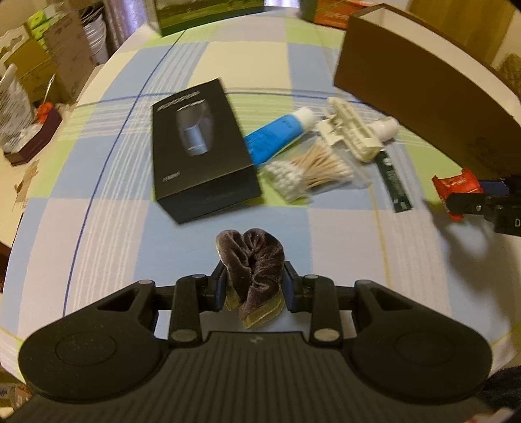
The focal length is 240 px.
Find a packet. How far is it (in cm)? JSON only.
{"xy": [457, 190], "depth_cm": 17.1}
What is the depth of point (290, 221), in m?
0.212
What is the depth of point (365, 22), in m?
0.205
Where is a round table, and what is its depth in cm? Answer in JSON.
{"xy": [107, 202], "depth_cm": 21.7}
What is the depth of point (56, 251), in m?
0.187
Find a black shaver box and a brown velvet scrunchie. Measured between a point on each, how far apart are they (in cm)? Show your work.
Black shaver box: at (200, 150), depth ~ 18.3 cm
Brown velvet scrunchie: at (252, 260), depth ~ 14.1 cm
Offset in the image plane ~ 8.6 cm
Depth offset = 18.3 - 14.1 = 4.2 cm
Distance = sqrt(offset in the image plane**2 + depth offset**2) = sqrt(8.6**2 + 4.2**2) = 9.6 cm
